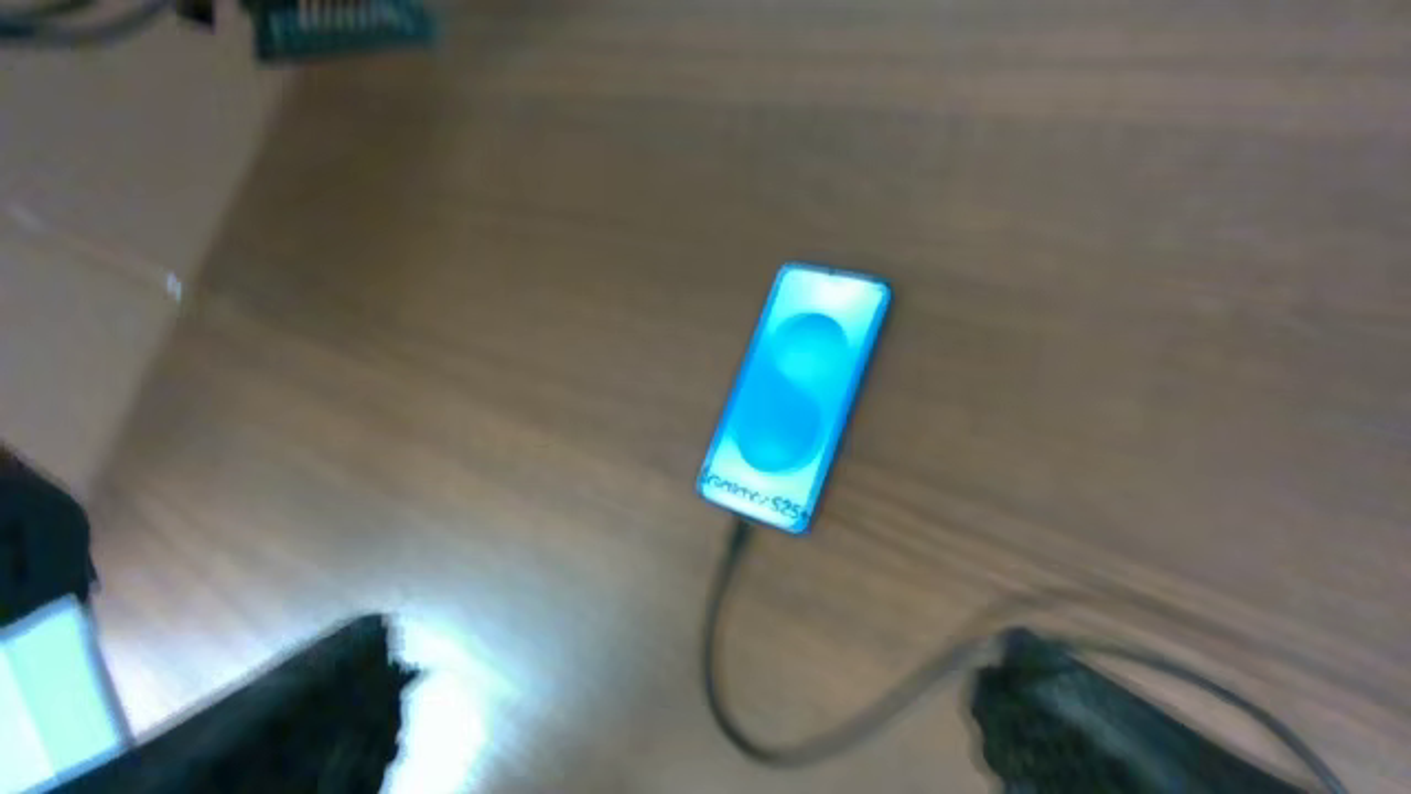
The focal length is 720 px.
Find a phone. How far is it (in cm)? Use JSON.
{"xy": [766, 464], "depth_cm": 42.5}
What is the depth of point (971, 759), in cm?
34.2
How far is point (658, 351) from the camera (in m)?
0.495
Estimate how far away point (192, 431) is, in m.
0.712
